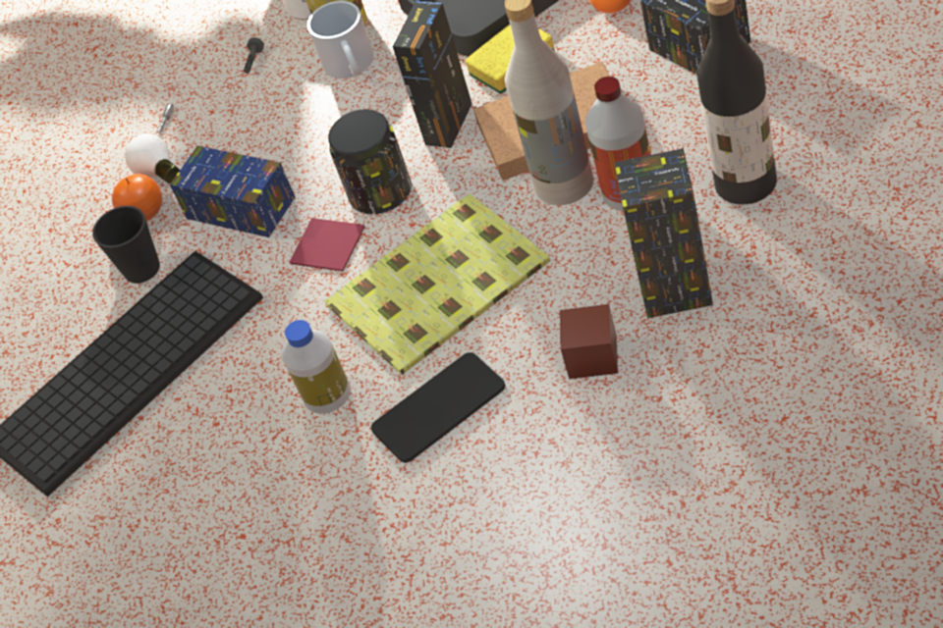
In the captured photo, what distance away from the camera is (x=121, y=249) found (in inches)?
87.35

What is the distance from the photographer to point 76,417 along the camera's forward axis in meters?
2.14

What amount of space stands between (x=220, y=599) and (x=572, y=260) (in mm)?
581

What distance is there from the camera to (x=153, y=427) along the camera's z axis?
2.13 metres

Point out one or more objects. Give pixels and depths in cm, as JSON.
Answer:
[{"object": "box", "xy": [664, 233], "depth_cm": 195.9}]

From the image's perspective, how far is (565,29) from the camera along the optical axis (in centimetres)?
241.3

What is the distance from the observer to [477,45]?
240.5 cm

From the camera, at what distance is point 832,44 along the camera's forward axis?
7.501ft

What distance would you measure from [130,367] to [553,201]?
55.7 centimetres

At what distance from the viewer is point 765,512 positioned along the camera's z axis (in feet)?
6.14

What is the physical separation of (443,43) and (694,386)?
1.860 ft

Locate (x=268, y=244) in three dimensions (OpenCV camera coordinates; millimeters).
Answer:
(-259, -88, 2277)

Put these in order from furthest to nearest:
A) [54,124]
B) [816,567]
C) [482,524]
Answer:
1. [54,124]
2. [482,524]
3. [816,567]

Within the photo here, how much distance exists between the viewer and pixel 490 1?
247.8cm

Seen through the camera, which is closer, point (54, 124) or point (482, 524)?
point (482, 524)

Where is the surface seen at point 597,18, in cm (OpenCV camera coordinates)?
(17.1, -40.0, 241.3)

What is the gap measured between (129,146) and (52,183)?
144 millimetres

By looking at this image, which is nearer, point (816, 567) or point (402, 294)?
point (816, 567)
